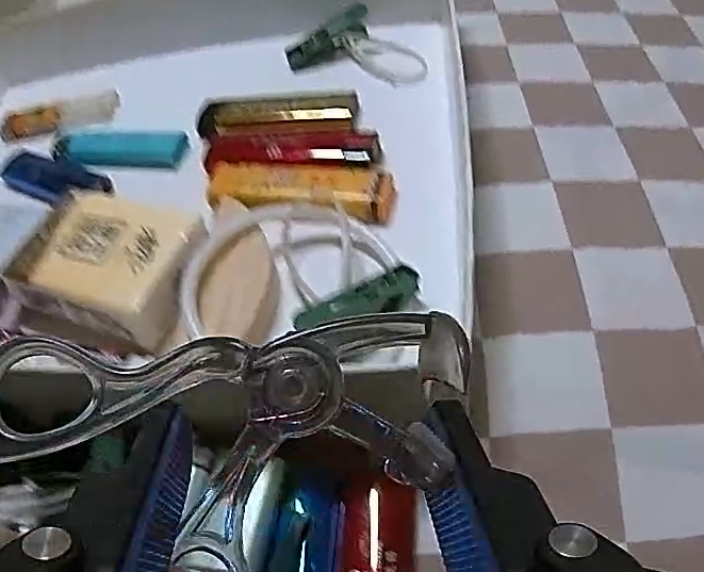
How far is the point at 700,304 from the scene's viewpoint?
8.56 inches

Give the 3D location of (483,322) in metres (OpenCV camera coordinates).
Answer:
(0.046, 0.013, 0.230)

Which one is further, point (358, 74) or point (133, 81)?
point (133, 81)

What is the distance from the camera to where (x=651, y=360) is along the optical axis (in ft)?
0.68

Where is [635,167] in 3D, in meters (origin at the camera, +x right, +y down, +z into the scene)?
(0.124, -0.050, 0.265)

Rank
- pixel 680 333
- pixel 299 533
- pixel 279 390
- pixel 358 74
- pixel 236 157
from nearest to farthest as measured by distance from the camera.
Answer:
pixel 279 390 → pixel 299 533 → pixel 680 333 → pixel 236 157 → pixel 358 74

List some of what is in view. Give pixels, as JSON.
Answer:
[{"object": "box", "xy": [459, 115]}, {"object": "clear plastic clip", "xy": [132, 392]}]

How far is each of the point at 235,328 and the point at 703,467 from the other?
0.535ft

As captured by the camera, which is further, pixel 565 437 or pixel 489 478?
pixel 565 437

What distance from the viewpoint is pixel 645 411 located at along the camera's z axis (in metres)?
0.20

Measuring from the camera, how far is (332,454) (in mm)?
197

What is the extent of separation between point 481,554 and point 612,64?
0.30m

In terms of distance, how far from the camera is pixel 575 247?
0.797ft

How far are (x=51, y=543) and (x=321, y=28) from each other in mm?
350

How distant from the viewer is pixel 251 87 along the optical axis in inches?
13.62

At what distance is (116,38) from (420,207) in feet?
0.81

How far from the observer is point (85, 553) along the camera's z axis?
7.5 cm

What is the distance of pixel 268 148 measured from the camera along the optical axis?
0.29 meters
